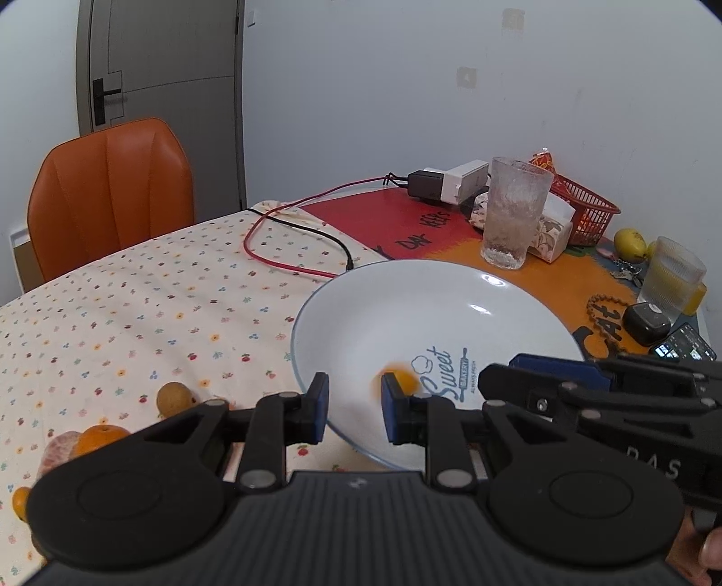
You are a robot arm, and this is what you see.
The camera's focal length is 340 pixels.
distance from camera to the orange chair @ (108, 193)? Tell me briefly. Somewhere near 683 mm.
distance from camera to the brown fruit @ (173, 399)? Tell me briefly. Somewhere near 185 mm.
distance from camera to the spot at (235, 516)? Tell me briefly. Somewhere near 47 mm.
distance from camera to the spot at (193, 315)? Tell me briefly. Somewhere near 279 mm.
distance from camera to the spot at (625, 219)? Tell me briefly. Somewhere near 512 mm.
